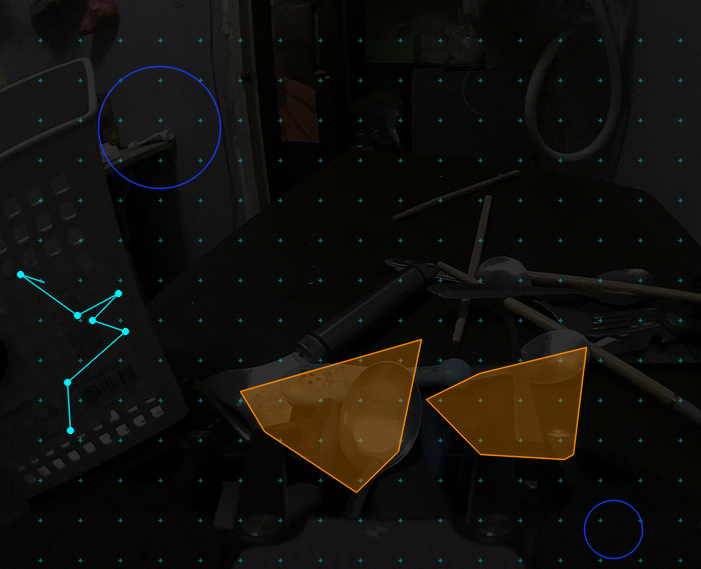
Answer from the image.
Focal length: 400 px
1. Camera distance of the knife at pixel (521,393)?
6.8 in
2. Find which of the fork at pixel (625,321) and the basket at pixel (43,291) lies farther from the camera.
the fork
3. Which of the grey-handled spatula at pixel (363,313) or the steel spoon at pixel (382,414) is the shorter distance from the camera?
the steel spoon
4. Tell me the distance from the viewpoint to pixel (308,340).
8.0 in
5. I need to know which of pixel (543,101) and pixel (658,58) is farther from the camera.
pixel (543,101)
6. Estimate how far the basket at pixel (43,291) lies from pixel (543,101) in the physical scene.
31.4 in
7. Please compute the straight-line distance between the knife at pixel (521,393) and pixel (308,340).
4.3 in
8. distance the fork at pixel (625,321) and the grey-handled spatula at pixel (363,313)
6.5 in
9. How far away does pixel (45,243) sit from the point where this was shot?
4.2 in
